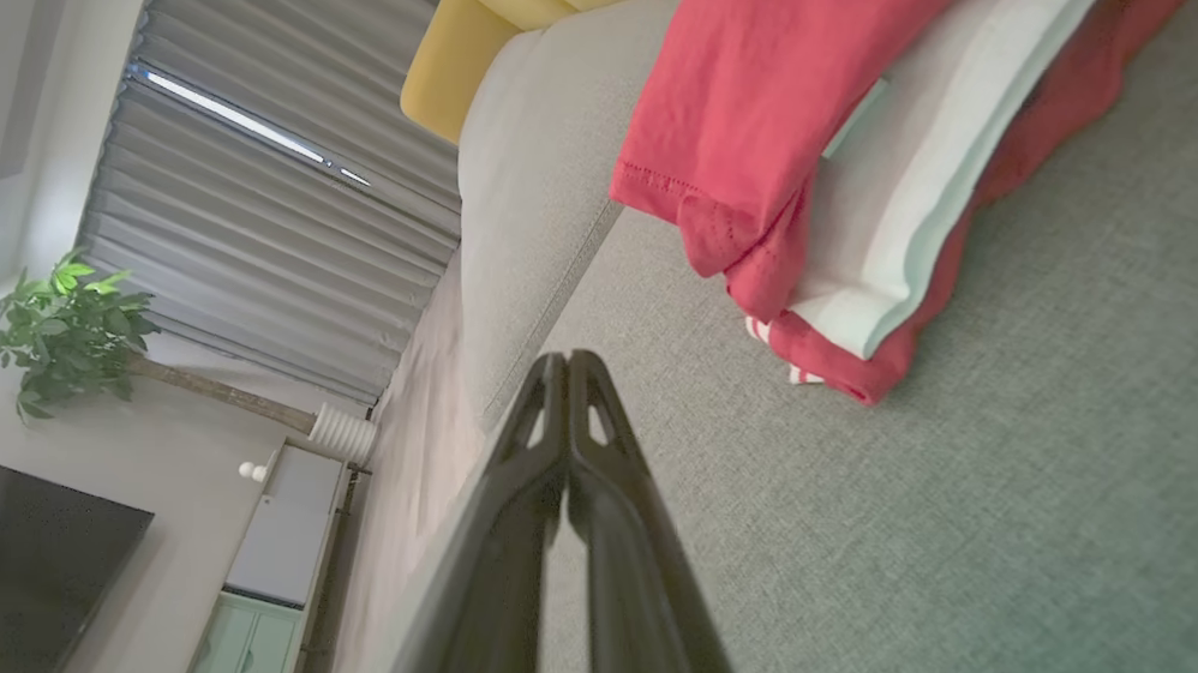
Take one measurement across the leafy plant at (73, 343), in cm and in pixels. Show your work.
Physical size ≈ 66.6 cm
Opposite edges: (56, 265), (84, 392)
Apparent size = sqrt((84 - 56)^2 + (392 - 265)^2) = 130 px
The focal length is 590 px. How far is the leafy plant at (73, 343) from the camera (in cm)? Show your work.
Depth = focal length * physical size / apparent size = 590 * 66.6 / 130 = 302.3 cm
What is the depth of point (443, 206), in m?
3.695
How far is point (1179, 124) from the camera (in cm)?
12.4
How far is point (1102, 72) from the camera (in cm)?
13.8
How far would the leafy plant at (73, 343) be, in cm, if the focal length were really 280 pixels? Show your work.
Depth = focal length * physical size / apparent size = 280 * 66.6 / 130 = 143.4 cm
